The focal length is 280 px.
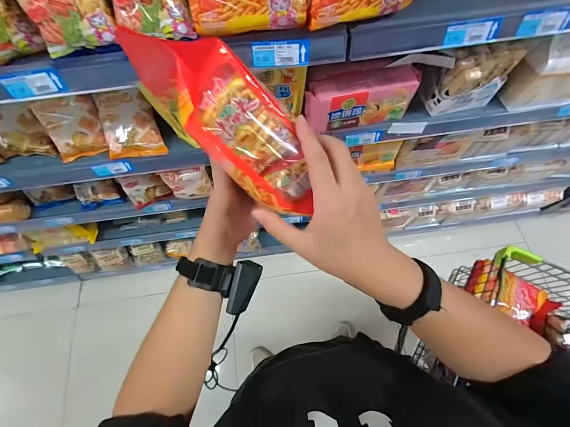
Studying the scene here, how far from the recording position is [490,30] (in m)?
0.519

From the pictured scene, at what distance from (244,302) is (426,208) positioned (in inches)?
47.40

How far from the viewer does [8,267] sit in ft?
4.651

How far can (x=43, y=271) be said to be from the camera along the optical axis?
4.751 feet

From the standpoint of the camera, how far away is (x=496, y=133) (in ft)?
2.890

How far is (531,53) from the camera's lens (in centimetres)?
65.9

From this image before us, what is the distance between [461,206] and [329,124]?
99.8cm

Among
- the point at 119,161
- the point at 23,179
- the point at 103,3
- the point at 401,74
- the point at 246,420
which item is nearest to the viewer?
the point at 246,420

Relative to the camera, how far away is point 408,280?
28.7cm

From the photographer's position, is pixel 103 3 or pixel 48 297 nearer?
pixel 103 3

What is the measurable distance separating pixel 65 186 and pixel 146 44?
88.5cm

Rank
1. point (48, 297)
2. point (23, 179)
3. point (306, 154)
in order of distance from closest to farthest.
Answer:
1. point (306, 154)
2. point (23, 179)
3. point (48, 297)

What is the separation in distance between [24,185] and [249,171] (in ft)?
2.999

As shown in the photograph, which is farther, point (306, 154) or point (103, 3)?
point (103, 3)

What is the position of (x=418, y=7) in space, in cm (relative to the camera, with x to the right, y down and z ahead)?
(28.9, -44.6, 61.6)

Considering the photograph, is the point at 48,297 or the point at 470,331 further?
the point at 48,297

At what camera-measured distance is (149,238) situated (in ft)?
4.011

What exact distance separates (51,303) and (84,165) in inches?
46.42

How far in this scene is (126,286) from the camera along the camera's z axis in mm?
1668

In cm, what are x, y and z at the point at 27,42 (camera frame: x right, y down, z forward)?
(-41.7, -27.7, 46.1)

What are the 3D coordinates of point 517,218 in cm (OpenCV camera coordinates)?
(130.4, 3.1, 159.4)

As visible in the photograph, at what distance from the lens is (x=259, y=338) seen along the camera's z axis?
1.427 metres

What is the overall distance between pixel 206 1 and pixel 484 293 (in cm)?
84.3
